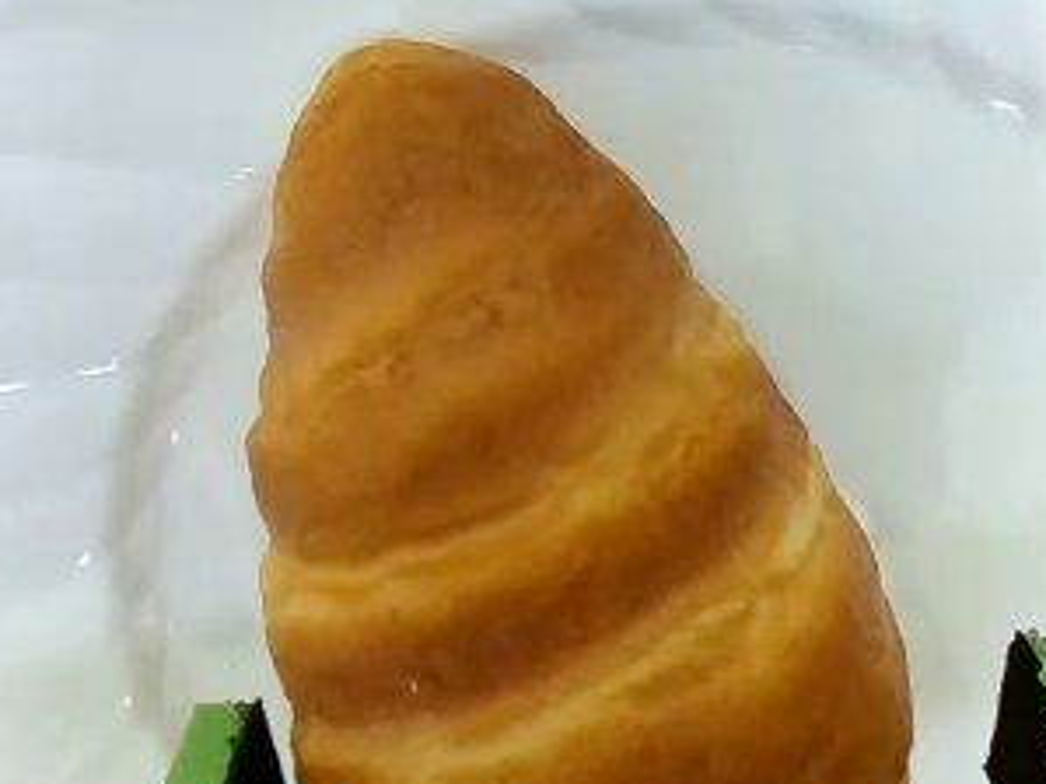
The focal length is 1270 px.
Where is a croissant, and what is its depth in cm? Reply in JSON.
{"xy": [589, 663], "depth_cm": 11.7}
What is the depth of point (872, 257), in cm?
14.2
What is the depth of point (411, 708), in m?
0.121
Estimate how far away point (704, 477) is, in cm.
11.9
